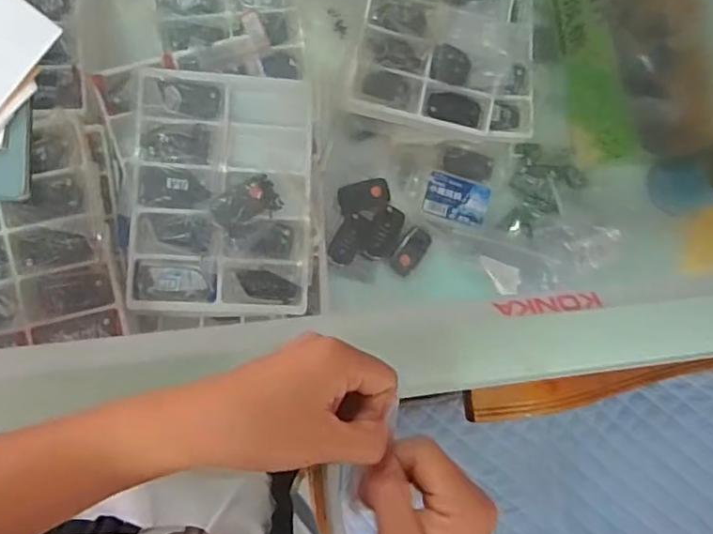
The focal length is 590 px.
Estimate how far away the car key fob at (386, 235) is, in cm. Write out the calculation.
Edges: (391, 205), (371, 260)
Physical span ≈ 7.4 cm
Span in the image = √((391 − 371)² + (260 − 205)²) = 59 px
Distance from the camera = focal length × physical span / span in the image = 590 × 7.4 / 59 = 74.0 cm
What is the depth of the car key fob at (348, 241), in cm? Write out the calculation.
Edges: (360, 217), (334, 264)
Physical span ≈ 6.6 cm
Span in the image = √((360 − 334)² + (264 − 217)²) = 54 px
Distance from the camera = focal length × physical span / span in the image = 590 × 6.6 / 54 = 72.1 cm
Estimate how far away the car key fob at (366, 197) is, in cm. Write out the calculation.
Edges: (337, 205), (389, 191)
Physical span ≈ 6.8 cm
Span in the image = √((389 − 337)² + (205 − 191)²) = 54 px
Distance from the camera = focal length × physical span / span in the image = 590 × 6.8 / 54 = 74.3 cm
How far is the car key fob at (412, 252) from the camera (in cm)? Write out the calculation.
Edges: (425, 229), (396, 274)
Physical span ≈ 6.8 cm
Span in the image = √((425 − 396)² + (274 − 229)²) = 54 px
Distance from the camera = focal length × physical span / span in the image = 590 × 6.8 / 54 = 74.3 cm
